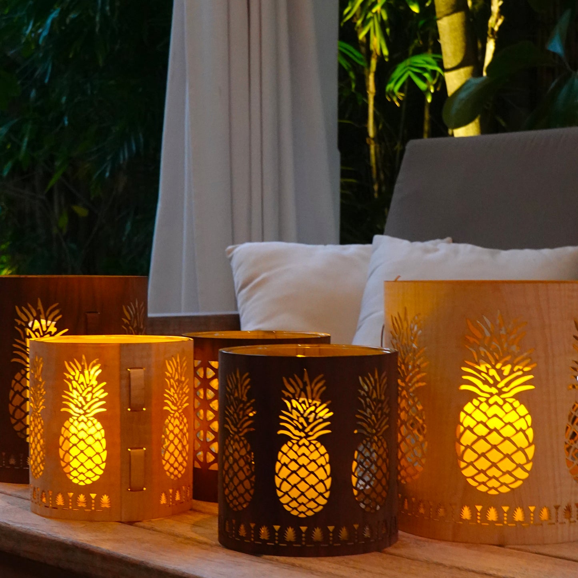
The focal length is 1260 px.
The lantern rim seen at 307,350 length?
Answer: 16.5 cm.
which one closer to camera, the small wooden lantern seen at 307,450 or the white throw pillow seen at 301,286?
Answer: The small wooden lantern.
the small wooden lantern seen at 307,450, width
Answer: 14.7 cm.
